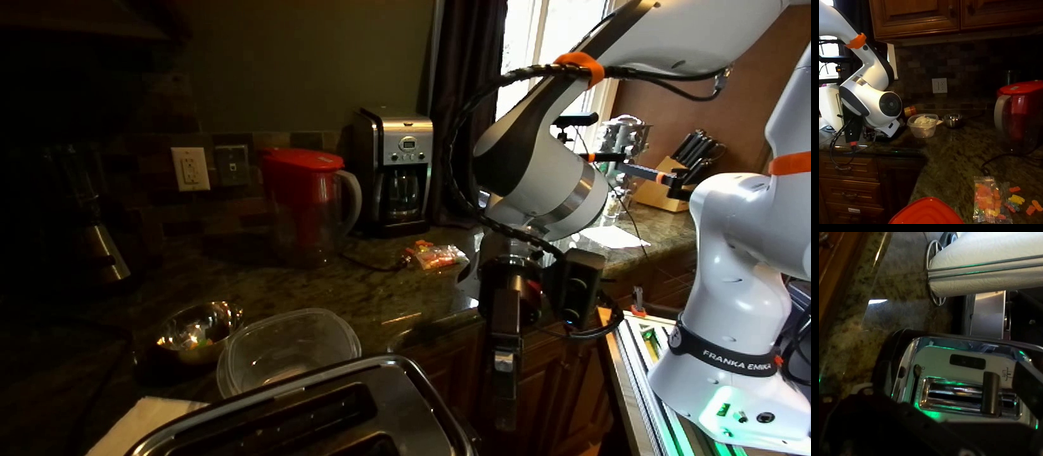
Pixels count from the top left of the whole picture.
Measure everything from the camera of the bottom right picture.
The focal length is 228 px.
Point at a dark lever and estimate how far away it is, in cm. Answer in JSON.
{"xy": [990, 394], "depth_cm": 20.5}
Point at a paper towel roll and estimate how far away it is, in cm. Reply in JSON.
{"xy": [1003, 266], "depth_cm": 35.5}
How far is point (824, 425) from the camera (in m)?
0.090
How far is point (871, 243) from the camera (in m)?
0.283
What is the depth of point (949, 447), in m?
0.071
